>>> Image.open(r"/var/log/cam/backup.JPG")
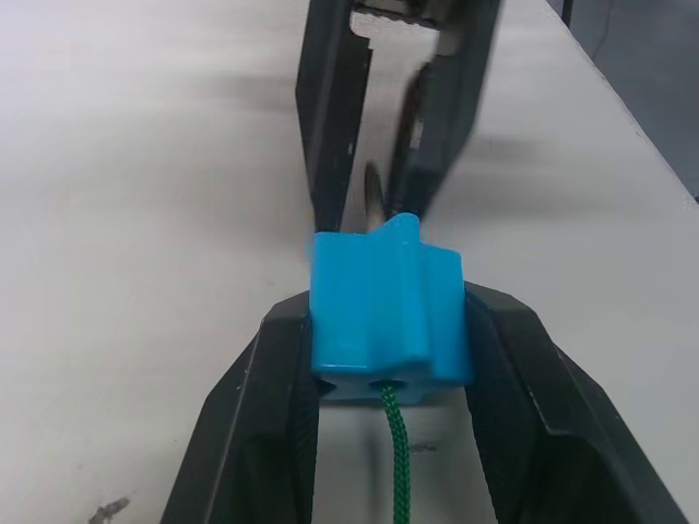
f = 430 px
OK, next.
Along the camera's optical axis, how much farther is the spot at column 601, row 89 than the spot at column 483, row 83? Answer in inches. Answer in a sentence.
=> It's 2.7 in farther away.
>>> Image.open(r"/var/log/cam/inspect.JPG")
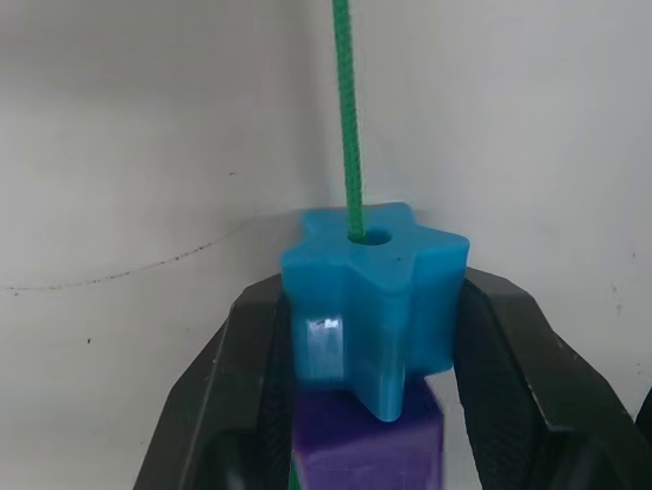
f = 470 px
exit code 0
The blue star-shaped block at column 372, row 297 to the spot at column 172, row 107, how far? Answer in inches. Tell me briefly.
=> Looks like 2.0 in.
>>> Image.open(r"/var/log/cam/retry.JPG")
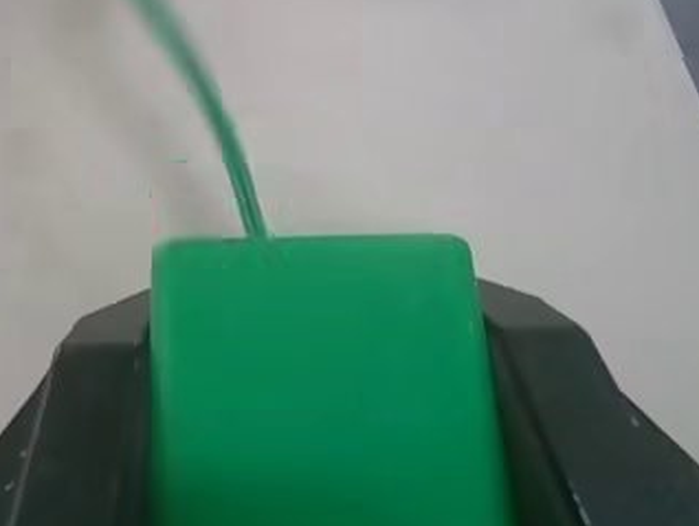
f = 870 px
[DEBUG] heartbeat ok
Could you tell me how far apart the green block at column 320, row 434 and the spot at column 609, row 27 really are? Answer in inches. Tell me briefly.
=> Straight line: 3.6 in.
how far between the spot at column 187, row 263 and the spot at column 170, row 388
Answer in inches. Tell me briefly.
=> Somewhere around 0.5 in.
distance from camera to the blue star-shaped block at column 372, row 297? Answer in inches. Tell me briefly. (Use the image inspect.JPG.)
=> Somewhere near 2.9 in.
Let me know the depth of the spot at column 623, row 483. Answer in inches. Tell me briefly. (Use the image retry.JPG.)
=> About 2.6 in from the camera.
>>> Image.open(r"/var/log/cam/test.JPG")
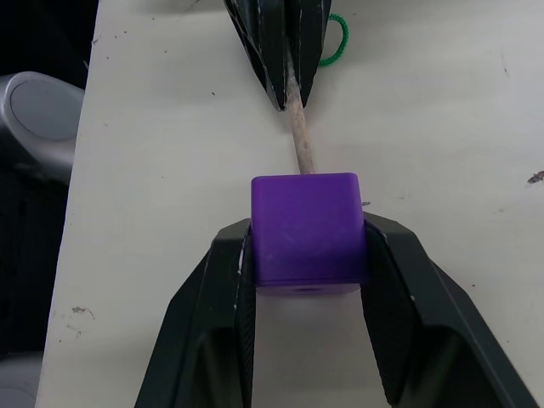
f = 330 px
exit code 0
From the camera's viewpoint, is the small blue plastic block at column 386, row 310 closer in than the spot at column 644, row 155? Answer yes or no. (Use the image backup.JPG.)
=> yes
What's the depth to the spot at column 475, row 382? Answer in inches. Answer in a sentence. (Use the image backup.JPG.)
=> I'd estimate 3.0 in.
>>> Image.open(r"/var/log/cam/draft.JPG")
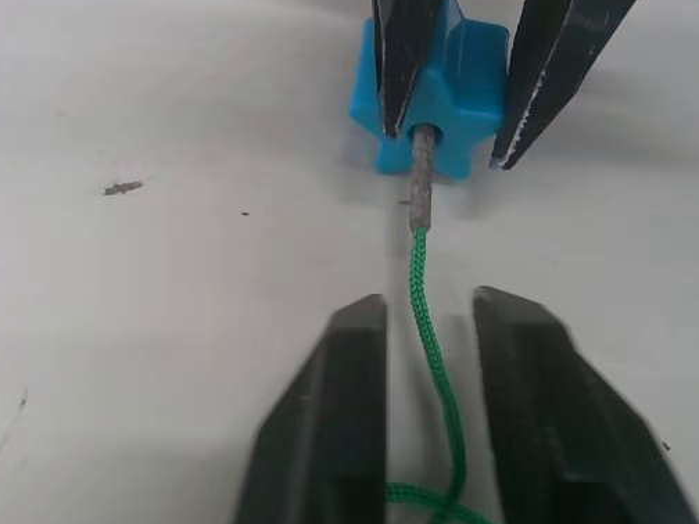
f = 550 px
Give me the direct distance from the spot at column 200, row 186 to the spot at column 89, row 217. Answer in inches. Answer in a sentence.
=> It's about 0.9 in.
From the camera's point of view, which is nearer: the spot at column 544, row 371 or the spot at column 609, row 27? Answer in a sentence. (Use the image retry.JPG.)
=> The closer one is the spot at column 544, row 371.
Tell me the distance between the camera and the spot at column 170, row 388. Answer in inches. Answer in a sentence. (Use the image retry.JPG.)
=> I'd estimate 2.8 in.
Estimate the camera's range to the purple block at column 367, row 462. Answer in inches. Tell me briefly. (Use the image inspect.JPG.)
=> Depth: 3.5 in.
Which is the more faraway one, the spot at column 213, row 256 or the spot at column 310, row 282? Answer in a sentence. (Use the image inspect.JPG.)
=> The spot at column 213, row 256 is the farther one.
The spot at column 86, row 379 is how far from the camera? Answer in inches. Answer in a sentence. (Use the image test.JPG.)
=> Its depth is about 3.6 in.
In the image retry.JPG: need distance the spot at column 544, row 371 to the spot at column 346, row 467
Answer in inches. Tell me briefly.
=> Just about 0.7 in.
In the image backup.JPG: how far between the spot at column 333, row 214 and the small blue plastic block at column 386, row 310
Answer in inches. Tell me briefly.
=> Best guess: 1.4 in.
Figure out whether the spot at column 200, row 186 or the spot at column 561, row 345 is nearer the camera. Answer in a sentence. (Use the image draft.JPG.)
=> The spot at column 561, row 345 is in front.
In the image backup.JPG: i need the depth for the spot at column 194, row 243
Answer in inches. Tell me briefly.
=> Roughly 4.5 in from the viewpoint.
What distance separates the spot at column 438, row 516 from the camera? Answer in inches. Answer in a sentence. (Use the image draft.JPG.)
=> It's roughly 3.4 in from the lens.
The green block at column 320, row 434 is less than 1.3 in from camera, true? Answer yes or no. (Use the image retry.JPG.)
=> no
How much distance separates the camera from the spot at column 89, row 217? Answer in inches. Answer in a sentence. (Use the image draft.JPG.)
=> That's 4.5 in.
